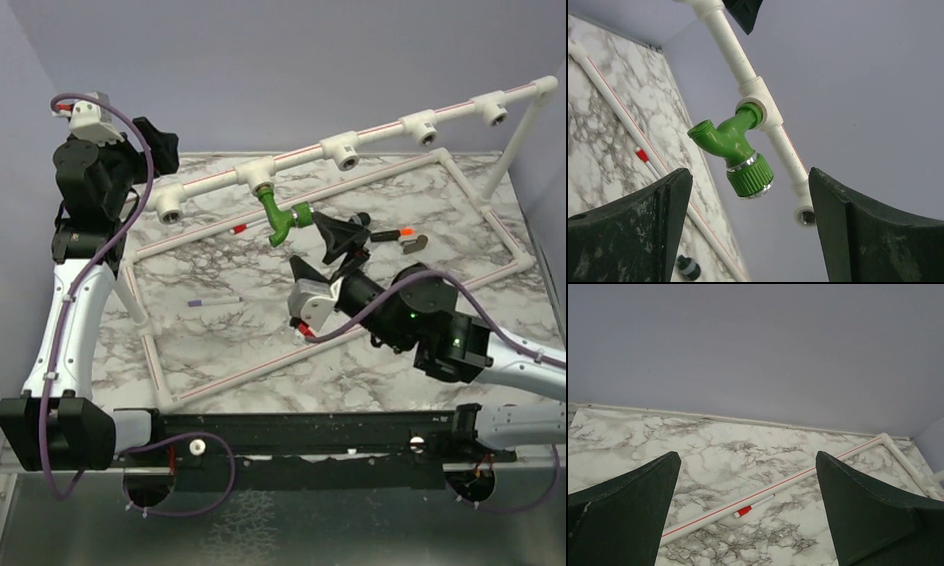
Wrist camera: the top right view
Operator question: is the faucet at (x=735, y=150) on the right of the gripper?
no

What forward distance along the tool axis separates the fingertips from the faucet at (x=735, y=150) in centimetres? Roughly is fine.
4 cm

